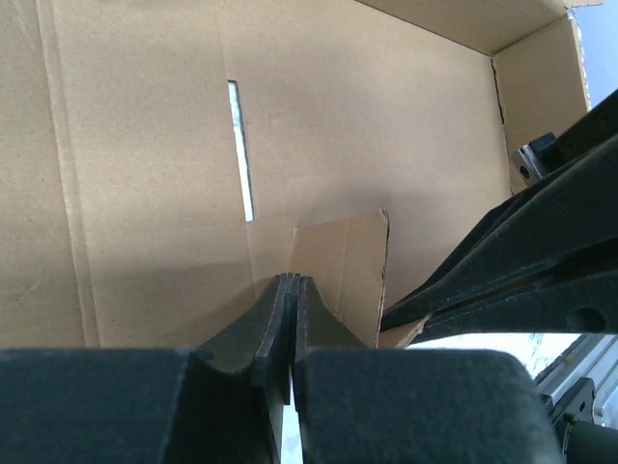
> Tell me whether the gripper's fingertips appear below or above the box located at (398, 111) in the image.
In the image, the gripper's fingertips are below the box located at (398, 111).
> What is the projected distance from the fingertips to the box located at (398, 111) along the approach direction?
5 in along the approach axis.
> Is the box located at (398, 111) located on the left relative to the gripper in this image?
no
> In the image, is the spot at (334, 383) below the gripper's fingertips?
Yes.
